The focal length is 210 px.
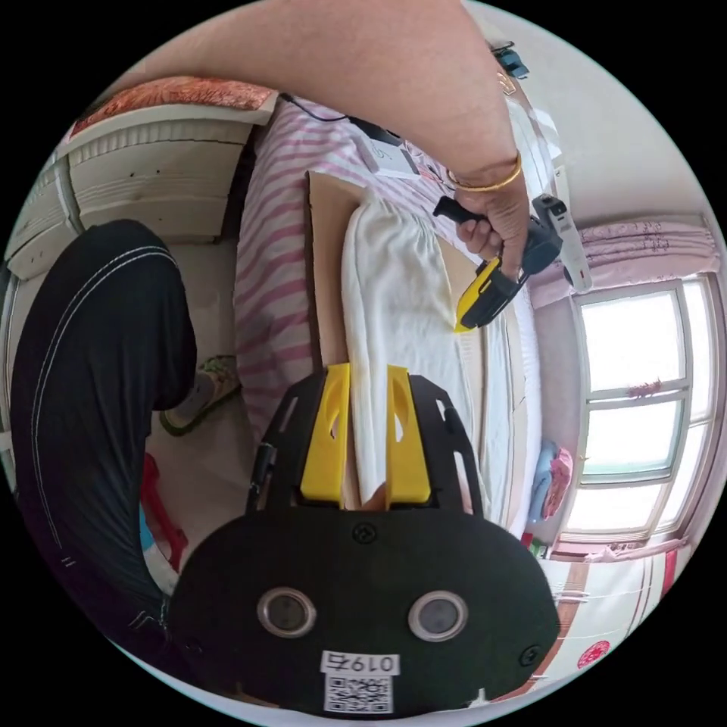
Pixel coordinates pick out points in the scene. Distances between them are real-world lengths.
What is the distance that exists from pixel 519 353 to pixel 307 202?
4.402 feet

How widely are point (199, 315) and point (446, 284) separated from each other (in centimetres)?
101.1

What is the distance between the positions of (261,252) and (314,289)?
0.536 feet

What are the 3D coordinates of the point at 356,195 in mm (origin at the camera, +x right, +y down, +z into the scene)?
(-13, -314, 310)

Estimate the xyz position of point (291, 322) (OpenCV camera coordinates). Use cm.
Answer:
(-10.2, -6.7, 29.2)

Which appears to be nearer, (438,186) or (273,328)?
(273,328)

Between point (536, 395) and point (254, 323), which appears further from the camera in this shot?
point (536, 395)

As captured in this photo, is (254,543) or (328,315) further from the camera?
(328,315)

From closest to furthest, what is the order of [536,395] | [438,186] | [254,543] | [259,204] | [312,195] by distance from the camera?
1. [254,543]
2. [312,195]
3. [259,204]
4. [438,186]
5. [536,395]

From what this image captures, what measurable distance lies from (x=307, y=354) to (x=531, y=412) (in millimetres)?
1949

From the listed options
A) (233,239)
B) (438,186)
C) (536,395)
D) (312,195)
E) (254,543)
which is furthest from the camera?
(536,395)

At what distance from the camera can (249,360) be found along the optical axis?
44.0 cm

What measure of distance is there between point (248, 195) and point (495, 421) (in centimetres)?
107.5

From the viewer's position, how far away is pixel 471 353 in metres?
0.58

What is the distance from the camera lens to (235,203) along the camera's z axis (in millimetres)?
863

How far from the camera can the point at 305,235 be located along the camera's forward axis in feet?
0.94

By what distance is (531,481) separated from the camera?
1677 millimetres

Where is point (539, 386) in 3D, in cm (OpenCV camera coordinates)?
(201.1, 19.2, 195.4)

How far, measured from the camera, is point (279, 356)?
31.0cm

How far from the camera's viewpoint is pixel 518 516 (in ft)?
4.43

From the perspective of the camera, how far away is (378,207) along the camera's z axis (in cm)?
29.2

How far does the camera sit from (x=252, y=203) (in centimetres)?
35.6

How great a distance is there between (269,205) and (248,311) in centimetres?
20.5
